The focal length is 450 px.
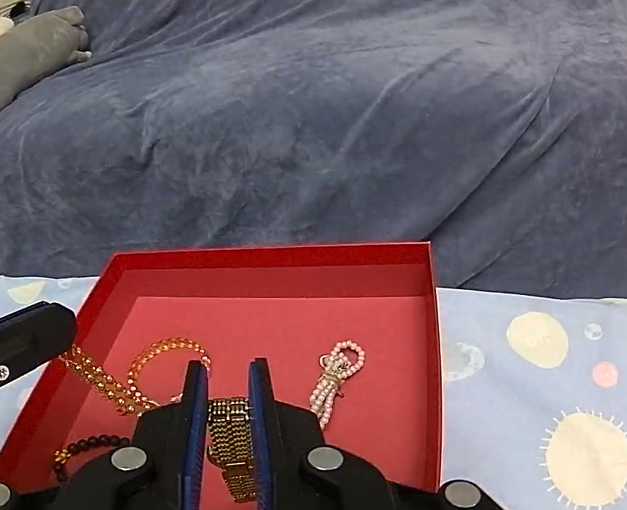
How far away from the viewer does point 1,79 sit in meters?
0.872

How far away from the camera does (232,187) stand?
763 millimetres

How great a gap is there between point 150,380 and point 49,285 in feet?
0.573

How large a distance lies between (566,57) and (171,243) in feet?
2.736

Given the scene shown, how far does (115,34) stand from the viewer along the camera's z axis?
1088 millimetres

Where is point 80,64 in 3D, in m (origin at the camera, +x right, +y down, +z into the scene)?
(-0.615, -0.531, 1.019)

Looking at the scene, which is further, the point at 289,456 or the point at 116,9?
the point at 116,9

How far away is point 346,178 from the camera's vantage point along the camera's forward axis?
0.718m

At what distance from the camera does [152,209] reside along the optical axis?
82.7cm

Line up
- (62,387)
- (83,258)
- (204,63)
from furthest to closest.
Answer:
(83,258) → (204,63) → (62,387)

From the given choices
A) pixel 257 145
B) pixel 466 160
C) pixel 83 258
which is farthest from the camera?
pixel 83 258

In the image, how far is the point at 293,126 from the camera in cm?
70.1

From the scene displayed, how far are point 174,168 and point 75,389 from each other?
565mm

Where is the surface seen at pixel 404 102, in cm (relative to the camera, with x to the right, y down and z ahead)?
(14.6, -23.2, 65.3)

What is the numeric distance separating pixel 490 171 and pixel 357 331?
479 mm

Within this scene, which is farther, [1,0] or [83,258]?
[1,0]

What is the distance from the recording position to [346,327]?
0.309 meters

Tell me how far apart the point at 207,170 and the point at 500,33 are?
622mm

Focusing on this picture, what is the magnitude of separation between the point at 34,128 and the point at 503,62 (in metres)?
0.933

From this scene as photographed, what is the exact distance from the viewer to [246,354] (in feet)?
0.990

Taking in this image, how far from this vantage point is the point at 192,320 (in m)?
0.332

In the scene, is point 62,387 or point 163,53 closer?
point 62,387

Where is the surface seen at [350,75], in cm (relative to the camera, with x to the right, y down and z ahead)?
(6.8, -28.5, 68.0)
